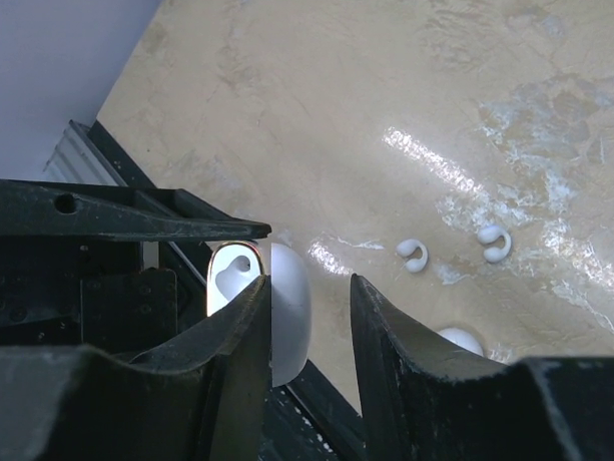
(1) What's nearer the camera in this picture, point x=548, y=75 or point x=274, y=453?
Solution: point x=548, y=75
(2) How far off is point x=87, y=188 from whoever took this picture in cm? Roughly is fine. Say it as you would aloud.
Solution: eighteen centimetres
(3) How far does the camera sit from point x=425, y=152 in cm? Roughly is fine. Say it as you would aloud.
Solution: thirty-four centimetres
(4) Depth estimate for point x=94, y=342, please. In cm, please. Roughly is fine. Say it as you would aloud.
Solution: nineteen centimetres
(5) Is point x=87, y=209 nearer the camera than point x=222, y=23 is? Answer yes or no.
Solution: yes
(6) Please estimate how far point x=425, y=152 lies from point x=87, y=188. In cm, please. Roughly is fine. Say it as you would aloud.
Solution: twenty-six centimetres
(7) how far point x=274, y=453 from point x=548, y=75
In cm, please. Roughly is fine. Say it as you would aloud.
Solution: forty centimetres
